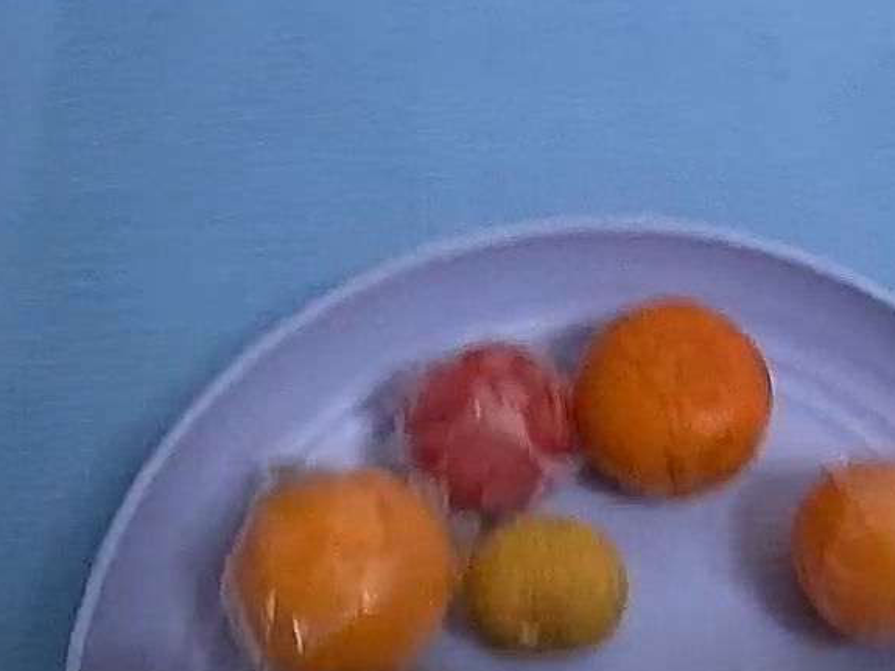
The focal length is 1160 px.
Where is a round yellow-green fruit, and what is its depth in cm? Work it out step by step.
Location: (540, 584)
Opposite edges: (463, 584), (628, 584)
Apparent size = 628 − 463 = 165 px
Physical size ≈ 2.9 cm
Depth = focal length × physical size / apparent size = 1160 × 2.9 / 165 = 20.4 cm
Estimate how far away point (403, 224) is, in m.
0.257
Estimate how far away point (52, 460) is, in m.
0.230
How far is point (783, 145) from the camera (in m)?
0.265
